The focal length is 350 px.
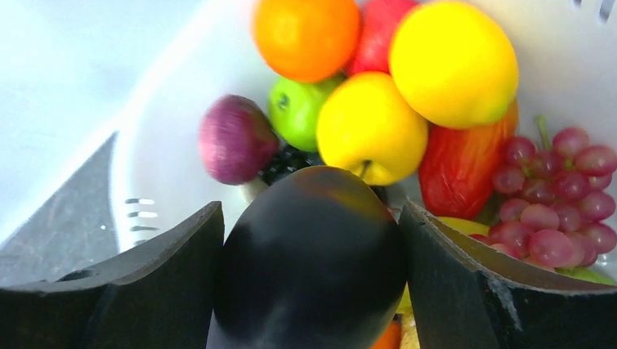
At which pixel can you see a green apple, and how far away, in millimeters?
(295,111), 277 millimeters

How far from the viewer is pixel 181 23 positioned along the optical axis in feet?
1.629

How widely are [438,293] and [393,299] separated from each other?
28 mm

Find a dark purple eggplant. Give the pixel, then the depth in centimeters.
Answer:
(310, 274), 11.3 centimeters

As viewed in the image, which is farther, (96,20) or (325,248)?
(96,20)

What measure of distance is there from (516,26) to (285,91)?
0.538 feet

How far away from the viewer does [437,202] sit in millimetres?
233

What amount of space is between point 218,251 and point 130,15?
45.7 centimetres

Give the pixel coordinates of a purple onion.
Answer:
(236,138)

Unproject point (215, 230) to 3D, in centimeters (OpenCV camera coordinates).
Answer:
(-3.4, 2.1, 13.0)

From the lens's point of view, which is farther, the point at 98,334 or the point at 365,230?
the point at 365,230

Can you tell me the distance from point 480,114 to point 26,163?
0.753 m

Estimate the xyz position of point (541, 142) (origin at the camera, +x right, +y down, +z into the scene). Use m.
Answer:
(0.144, -0.020, 0.213)

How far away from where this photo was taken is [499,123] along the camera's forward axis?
216 mm

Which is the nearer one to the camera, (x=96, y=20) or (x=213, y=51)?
(x=213, y=51)

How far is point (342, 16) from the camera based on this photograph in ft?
0.744

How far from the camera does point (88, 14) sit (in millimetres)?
450

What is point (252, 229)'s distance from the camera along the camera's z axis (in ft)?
0.418

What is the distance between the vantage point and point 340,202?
0.130 metres

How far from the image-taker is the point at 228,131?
0.869 ft
